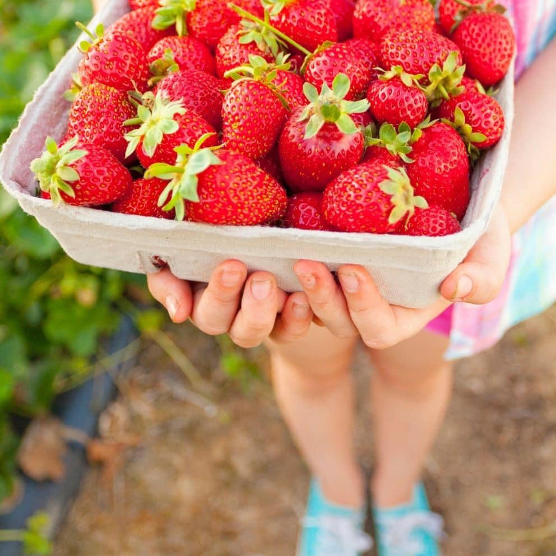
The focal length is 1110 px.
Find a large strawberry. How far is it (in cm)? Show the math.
Position in the image: (218, 187)
Opposite edges: (147, 170), (286, 204)
Apparent size = sqrt((286 - 147)^2 + (204 - 170)^2) = 143 px
Real size ≈ 4.9 cm
Depth = focal length * real size / apparent size = 1110 * 4.9 / 143 = 38.0 cm
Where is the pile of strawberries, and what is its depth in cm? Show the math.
Position in the image: (286, 102)
Opposite edges: (47, 141), (506, 70)
Apparent size = sqrt((506 - 47)^2 + (141 - 70)^2) = 464 px
Real size ≈ 17.1 cm
Depth = focal length * real size / apparent size = 1110 * 17.1 / 464 = 40.9 cm
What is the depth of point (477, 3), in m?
0.43
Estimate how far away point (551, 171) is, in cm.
46.4
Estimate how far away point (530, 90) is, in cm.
47.4
